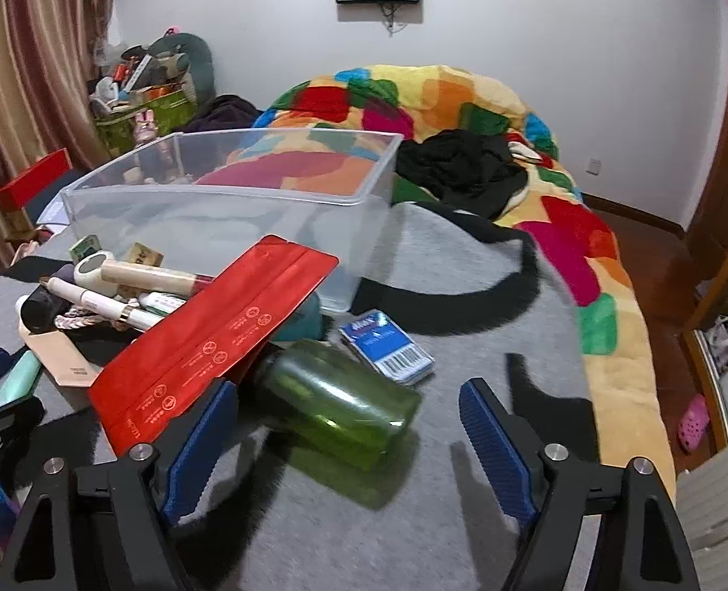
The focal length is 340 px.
* **farther object (the green bottle at x=339, y=404 | the spot at pixel x=215, y=401):** the green bottle at x=339, y=404
* **Euclidean the spot at pixel x=464, y=497–the green bottle at x=339, y=404:** 6.6 centimetres
* **depth of the spot at pixel x=386, y=393:** 11.7 centimetres
* **the spot at pixel x=464, y=497 distance to camera:** 11.4 centimetres
* **viewer distance to the spot at pixel x=205, y=355:** 11.5 centimetres
* **measured distance the spot at pixel x=209, y=285 to the spot at pixel x=215, y=401:** 6.7 centimetres
* **real distance the spot at pixel x=386, y=393 to the spot at pixel x=349, y=467:** 3.8 centimetres
* **distance the spot at pixel x=233, y=442 to the spot at pixel x=205, y=355:** 4.1 centimetres
